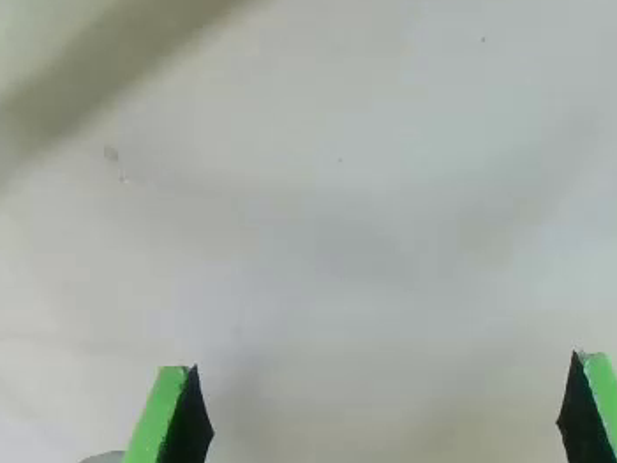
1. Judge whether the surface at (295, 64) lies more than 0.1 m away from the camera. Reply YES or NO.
YES
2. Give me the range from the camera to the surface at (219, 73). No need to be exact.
The camera sees the surface at (219, 73) at a depth of 0.25 m.
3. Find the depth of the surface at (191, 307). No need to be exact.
The camera sees the surface at (191, 307) at a depth of 0.25 m.
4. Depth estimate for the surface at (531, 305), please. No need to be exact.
In this image, the depth of the surface at (531, 305) is roughly 0.22 m.
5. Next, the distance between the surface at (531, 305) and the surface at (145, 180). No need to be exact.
The direct distance between the surface at (531, 305) and the surface at (145, 180) works out to 0.16 m.
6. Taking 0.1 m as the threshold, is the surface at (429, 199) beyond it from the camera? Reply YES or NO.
YES
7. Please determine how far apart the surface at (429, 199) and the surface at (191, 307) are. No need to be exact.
Straight-line distance, the surface at (429, 199) to the surface at (191, 307): 0.10 m.
